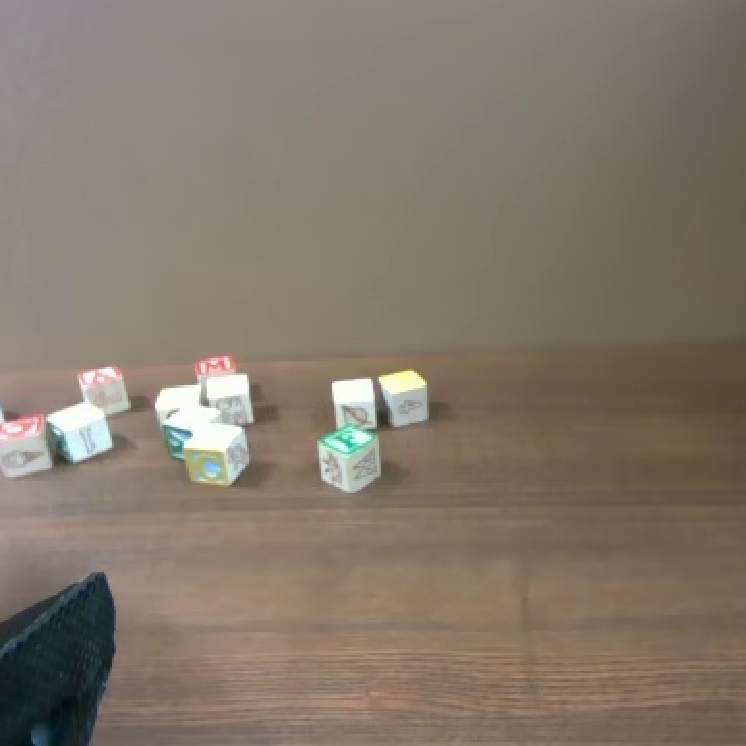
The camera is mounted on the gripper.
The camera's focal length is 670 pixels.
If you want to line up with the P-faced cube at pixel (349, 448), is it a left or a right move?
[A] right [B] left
B
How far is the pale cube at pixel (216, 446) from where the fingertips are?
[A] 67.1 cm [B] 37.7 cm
B
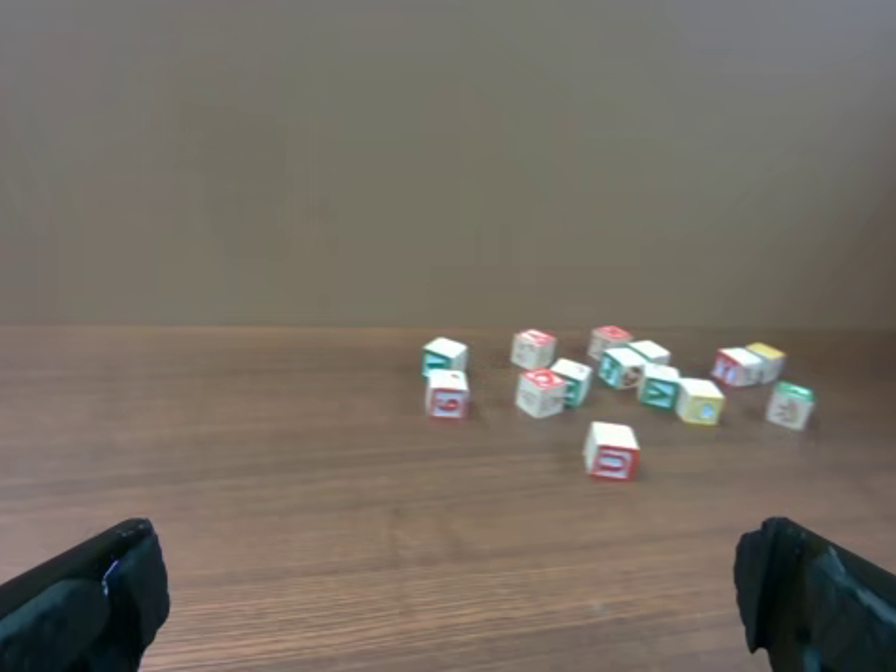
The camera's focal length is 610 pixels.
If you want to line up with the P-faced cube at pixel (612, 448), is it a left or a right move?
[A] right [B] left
A
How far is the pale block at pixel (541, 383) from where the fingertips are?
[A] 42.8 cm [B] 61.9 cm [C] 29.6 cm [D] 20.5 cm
A
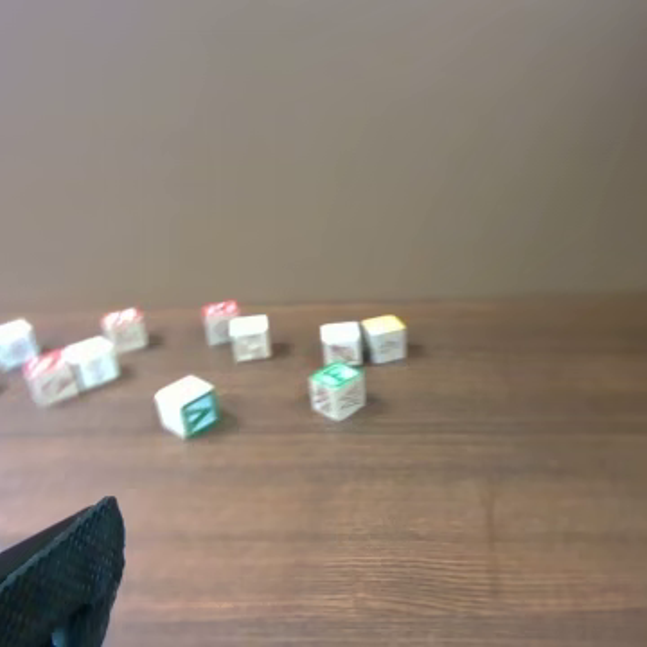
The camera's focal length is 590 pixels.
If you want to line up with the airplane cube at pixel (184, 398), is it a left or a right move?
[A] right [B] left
B
